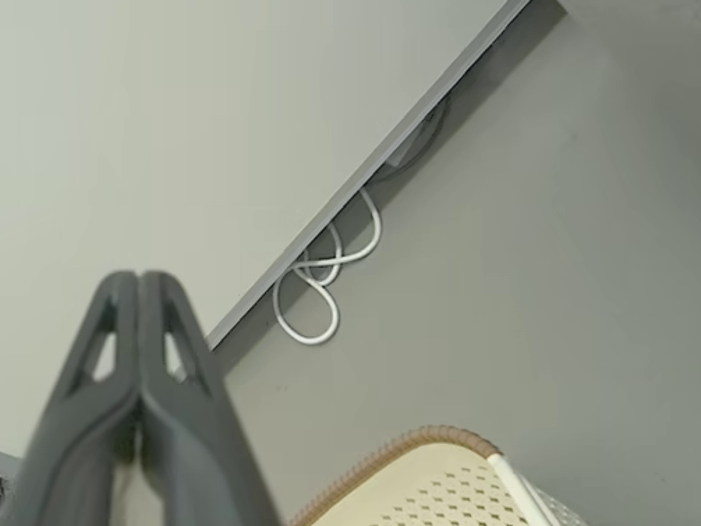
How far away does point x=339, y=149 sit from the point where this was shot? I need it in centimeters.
Maybe 80.0 centimeters.
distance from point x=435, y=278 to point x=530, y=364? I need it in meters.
Best guess: 0.156 meters.
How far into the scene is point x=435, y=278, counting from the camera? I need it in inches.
30.7 inches, roughly.
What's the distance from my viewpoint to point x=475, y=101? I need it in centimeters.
It's about 86.3 centimeters away.
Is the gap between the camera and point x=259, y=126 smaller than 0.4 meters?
No.
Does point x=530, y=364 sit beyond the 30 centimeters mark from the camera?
Yes.
